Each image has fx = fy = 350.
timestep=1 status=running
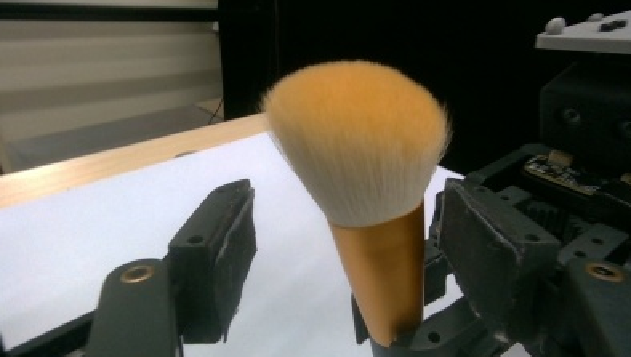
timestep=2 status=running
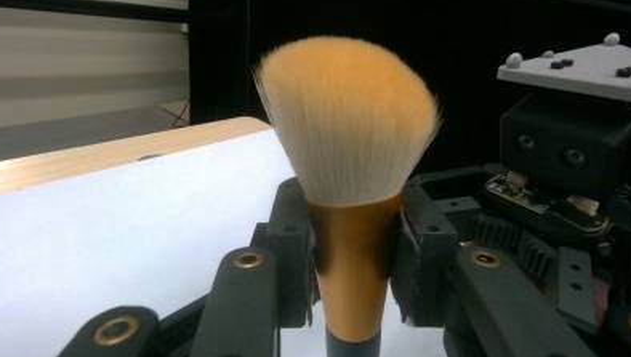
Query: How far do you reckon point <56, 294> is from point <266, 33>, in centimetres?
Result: Approximately 130.9 cm.
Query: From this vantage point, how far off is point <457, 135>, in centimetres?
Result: Its depth is about 104.0 cm.
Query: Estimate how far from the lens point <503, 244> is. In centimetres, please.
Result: The camera is 15.3 cm from point <503, 244>.
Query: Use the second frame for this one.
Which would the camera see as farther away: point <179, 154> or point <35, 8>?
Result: Point <35, 8> is farther.
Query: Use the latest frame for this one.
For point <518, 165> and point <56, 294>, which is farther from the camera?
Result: Point <56, 294>, I'd say.
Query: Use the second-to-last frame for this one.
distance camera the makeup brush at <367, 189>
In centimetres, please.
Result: Depth: 6.5 cm.
